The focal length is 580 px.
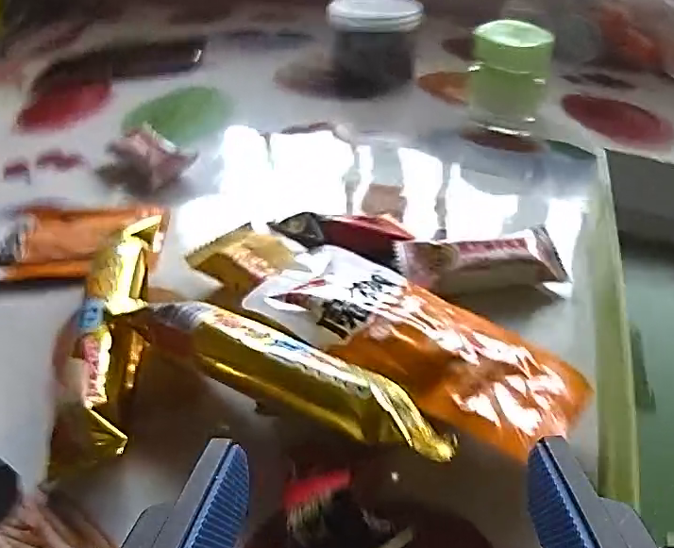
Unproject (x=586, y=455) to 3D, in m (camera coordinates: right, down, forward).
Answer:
(0.086, 0.063, 0.181)

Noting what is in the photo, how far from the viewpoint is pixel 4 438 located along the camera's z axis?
0.192 m

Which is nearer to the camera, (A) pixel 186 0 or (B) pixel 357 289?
(B) pixel 357 289

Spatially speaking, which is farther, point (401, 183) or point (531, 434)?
point (401, 183)

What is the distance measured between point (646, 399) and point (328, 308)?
12.6cm

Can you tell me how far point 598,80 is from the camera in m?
0.461

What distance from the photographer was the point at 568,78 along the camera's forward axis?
0.462m

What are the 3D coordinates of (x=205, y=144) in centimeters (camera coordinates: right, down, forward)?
(-8.4, -8.2, 35.7)

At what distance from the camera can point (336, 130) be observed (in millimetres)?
368

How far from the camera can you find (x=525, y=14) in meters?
0.508

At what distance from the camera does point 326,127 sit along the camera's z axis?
14.68 inches

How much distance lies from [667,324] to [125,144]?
0.310 meters

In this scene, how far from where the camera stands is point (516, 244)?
24.4 cm

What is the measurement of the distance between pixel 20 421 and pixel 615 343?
0.225 meters

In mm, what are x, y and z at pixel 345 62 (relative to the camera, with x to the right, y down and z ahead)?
(4, -162, 425)

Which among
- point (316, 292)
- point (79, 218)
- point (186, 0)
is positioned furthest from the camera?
point (186, 0)

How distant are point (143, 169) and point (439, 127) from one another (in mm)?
190

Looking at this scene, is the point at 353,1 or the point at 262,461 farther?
the point at 353,1

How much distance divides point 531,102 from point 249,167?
0.191 metres

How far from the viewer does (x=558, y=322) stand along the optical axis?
0.763ft

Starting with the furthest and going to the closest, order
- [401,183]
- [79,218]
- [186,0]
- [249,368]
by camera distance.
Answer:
[186,0] → [401,183] → [79,218] → [249,368]

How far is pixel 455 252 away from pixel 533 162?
137mm

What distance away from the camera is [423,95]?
41.5 cm
